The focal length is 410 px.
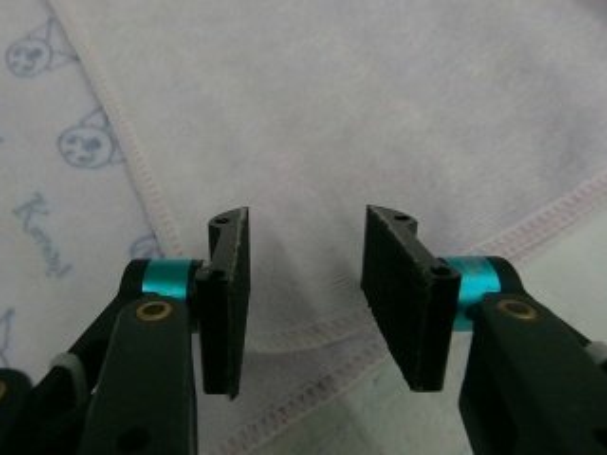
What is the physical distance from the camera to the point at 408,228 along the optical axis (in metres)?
0.093

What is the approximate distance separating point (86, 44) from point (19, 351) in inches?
4.94

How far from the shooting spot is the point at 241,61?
162mm

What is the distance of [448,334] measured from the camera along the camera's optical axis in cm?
7.5

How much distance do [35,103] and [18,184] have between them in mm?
37

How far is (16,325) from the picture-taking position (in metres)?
0.121

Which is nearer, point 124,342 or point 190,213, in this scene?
point 124,342

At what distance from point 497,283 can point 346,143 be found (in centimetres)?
8.2

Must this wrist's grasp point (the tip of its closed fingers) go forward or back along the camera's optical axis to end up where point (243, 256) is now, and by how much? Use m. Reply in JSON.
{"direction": "back", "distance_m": 0.023}

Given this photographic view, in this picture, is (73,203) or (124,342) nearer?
(124,342)

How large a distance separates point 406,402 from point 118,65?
0.160 meters

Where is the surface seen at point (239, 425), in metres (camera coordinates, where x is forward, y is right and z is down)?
(0.105, -0.017, 0.051)

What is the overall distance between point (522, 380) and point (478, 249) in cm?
7.1

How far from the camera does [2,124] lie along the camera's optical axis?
0.489ft

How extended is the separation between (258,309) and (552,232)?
93mm

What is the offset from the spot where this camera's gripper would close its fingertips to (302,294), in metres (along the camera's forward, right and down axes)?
(0.002, 0.001, 0.010)

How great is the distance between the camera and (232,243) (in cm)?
8.2

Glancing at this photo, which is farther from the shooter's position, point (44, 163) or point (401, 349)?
point (44, 163)

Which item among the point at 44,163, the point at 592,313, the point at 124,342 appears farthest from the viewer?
the point at 44,163

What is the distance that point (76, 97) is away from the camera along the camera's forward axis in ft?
0.510

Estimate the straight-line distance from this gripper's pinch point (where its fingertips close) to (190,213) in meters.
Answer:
0.044

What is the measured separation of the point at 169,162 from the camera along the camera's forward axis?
146mm

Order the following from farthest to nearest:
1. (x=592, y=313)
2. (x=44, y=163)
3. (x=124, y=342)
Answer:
(x=44, y=163), (x=592, y=313), (x=124, y=342)

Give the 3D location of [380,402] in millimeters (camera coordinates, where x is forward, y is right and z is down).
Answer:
(104, 19, 44)

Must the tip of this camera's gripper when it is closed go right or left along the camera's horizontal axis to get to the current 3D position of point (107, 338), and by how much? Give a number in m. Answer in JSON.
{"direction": "left", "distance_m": 0.031}

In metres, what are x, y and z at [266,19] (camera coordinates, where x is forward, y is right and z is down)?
(0.167, -0.015, -0.085)

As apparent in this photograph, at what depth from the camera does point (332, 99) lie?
0.511 ft
